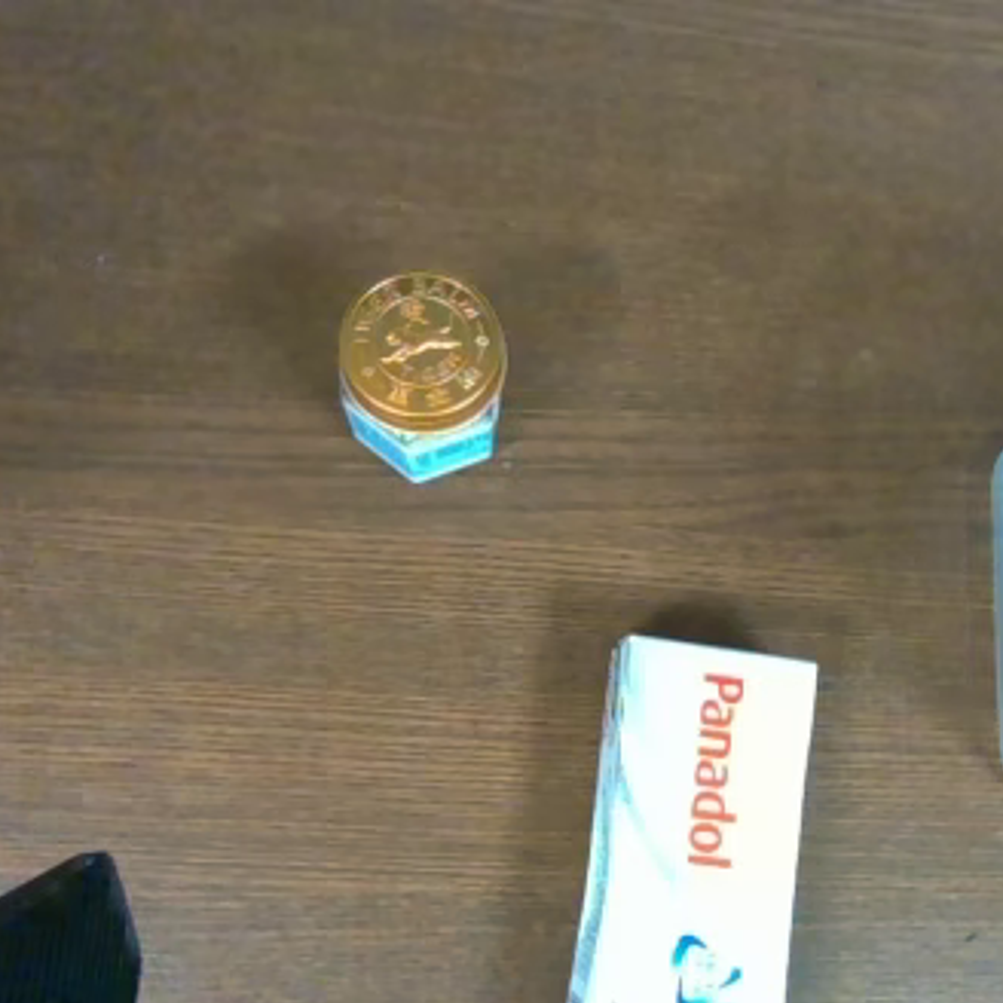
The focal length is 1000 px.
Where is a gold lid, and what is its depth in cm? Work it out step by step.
Position in the image: (420, 365)
Edges: (340, 351), (503, 351)
Size in pixels = 503 - 340 = 163 px
Real size ≈ 3.9 cm
Depth = focal length × real size / size in pixels = 1000 × 3.9 / 163 = 23.9 cm
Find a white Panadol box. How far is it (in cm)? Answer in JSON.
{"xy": [695, 827], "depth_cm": 24.1}
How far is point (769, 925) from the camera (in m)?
0.238
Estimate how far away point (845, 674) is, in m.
0.287
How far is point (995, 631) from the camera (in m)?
0.297
